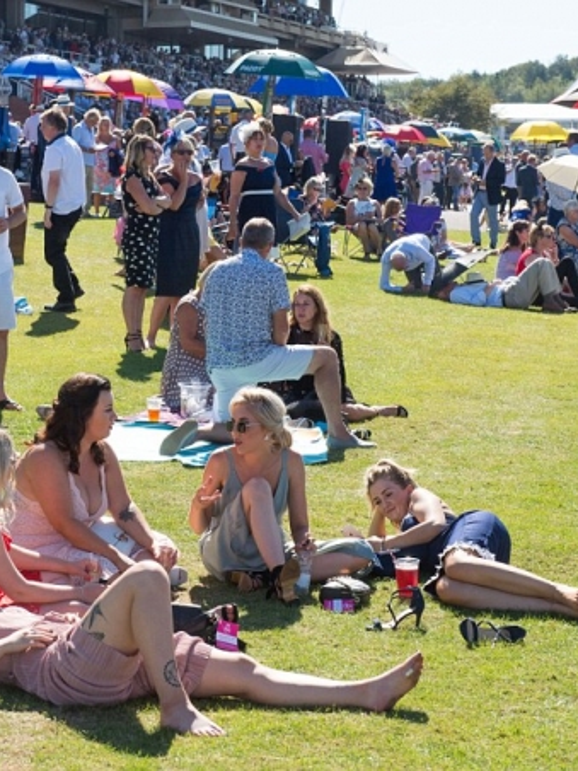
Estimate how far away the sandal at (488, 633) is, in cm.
580.5
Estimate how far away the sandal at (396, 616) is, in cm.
600.8
